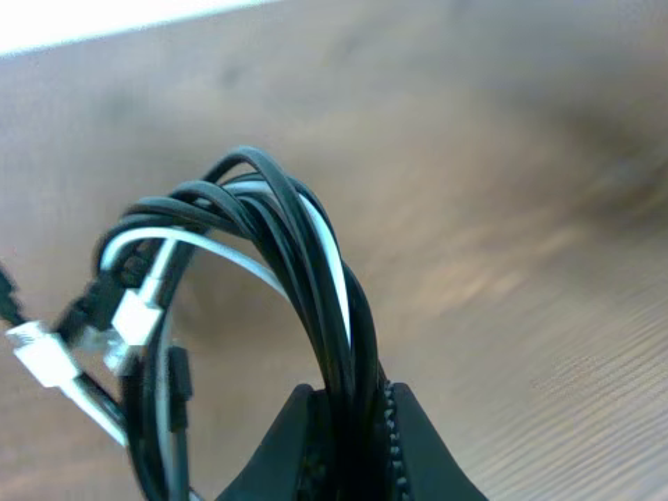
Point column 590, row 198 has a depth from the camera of 354 millimetres.
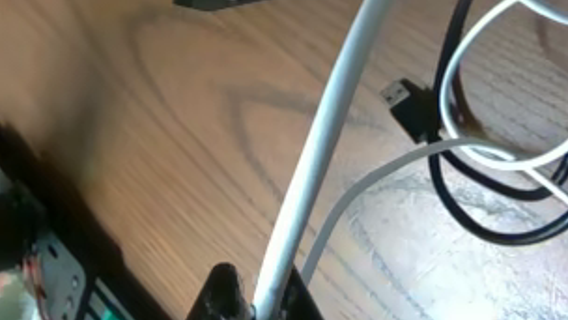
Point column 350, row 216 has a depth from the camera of 327 millimetres.
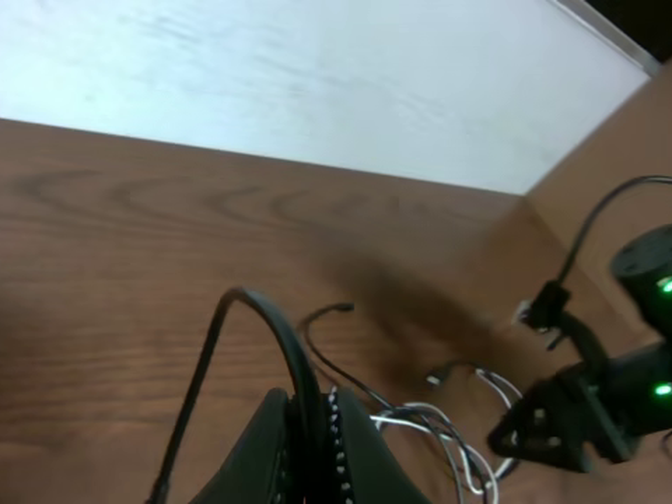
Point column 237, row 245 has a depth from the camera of 529 millimetres.
